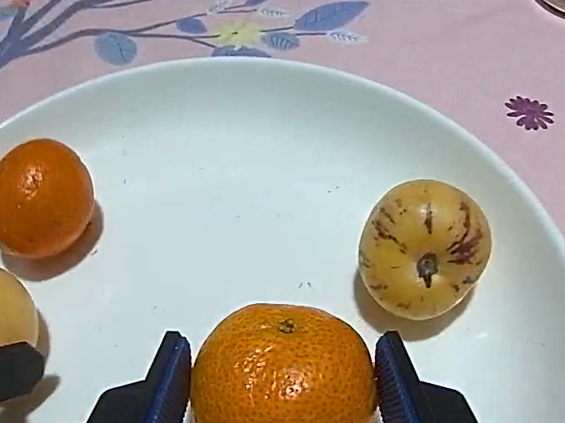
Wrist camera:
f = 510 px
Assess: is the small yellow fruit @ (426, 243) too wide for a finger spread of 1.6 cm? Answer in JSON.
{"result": true}

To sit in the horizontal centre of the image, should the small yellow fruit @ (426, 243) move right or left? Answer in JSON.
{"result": "left"}

